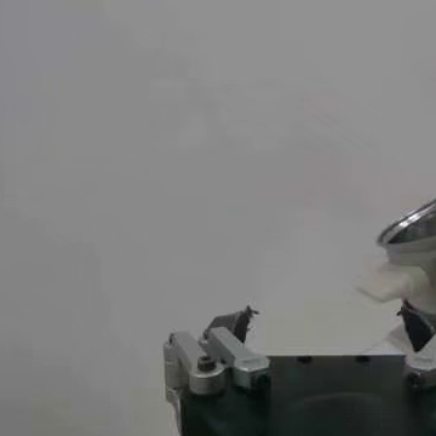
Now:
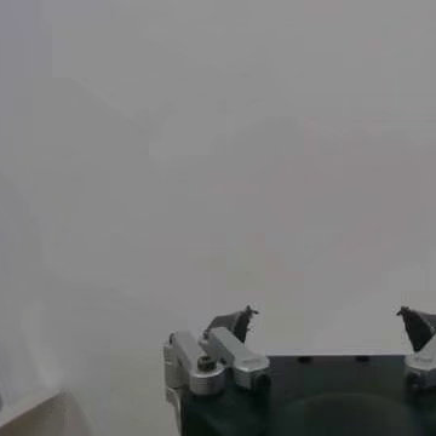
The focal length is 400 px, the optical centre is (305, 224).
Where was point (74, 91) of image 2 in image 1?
out of view
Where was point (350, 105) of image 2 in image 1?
[271, 83]
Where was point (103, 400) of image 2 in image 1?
[7, 406]
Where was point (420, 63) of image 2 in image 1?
[340, 42]
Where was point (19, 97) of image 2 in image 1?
out of view
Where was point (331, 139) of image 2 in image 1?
[252, 118]
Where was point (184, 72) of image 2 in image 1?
[89, 41]
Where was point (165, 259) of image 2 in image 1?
[75, 247]
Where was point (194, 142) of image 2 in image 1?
[104, 119]
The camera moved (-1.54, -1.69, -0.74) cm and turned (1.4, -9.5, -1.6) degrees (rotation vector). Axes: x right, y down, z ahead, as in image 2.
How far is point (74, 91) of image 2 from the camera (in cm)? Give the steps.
Match in image 1: out of view, so can't triangulate
Depth by eye ≈ 65.0 cm
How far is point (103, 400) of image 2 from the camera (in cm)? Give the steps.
Match in image 1: (7, 406)
Lens distortion: too large to triangulate
Depth by eye ≈ 67.3 cm
